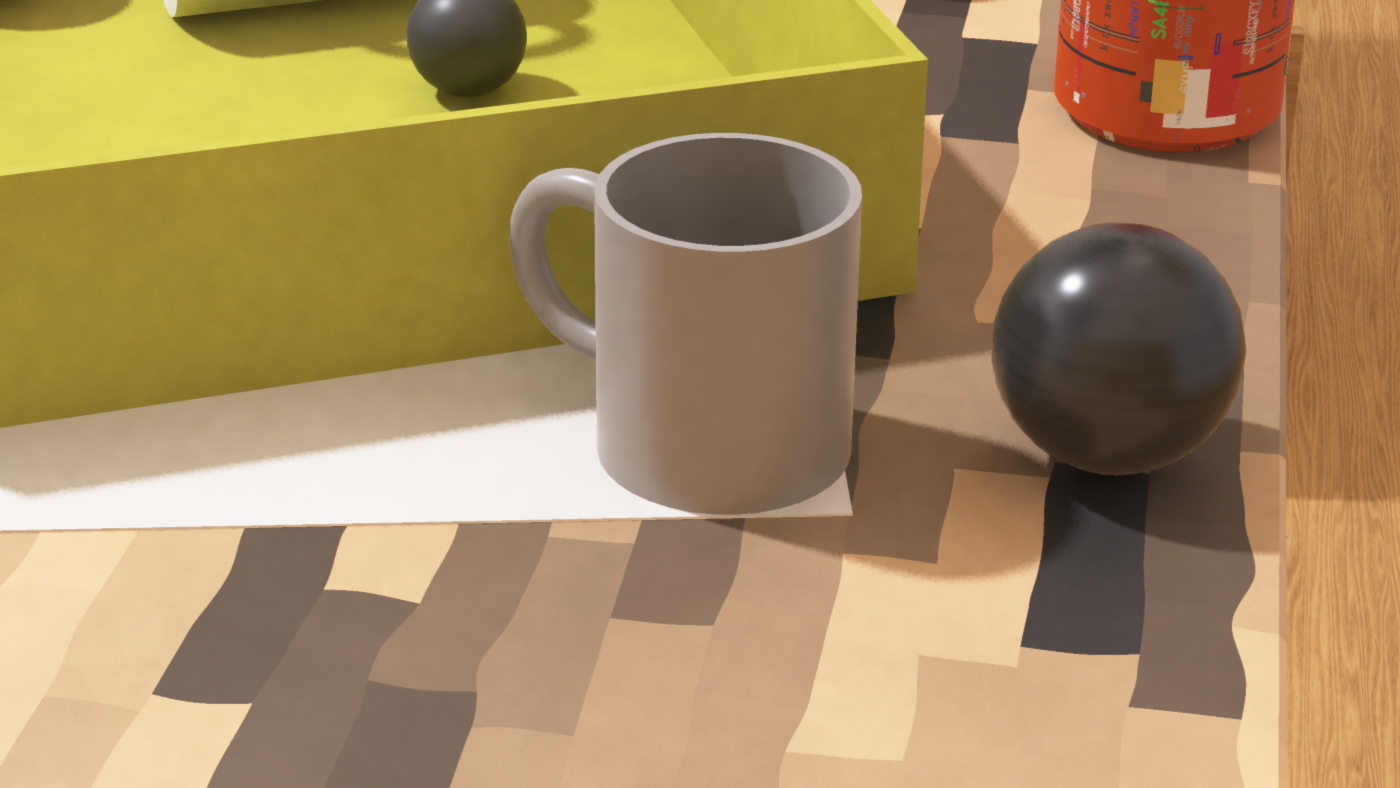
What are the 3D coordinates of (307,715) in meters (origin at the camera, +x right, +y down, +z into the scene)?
(-0.092, 0.075, 0.691)

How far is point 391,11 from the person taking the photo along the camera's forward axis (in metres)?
1.046

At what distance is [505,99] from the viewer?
3.224 feet

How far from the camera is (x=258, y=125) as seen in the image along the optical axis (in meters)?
0.963

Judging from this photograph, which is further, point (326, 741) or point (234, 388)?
point (234, 388)

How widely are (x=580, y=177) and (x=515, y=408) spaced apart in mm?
71

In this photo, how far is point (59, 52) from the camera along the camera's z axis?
101.2 cm

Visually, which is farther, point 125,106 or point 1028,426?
point 125,106

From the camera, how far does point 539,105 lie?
80.7cm

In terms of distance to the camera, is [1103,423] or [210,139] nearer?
[1103,423]

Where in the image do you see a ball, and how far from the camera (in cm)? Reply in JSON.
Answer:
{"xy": [1118, 348], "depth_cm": 74.6}

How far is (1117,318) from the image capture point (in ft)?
2.451

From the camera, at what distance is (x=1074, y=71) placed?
96.4 centimetres

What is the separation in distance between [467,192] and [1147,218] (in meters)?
0.231

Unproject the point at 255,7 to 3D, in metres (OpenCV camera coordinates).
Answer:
(-0.157, -0.136, 1.038)

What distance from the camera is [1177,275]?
2.473 feet

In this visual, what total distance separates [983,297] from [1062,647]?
180 mm

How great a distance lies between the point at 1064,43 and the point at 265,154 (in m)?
0.302
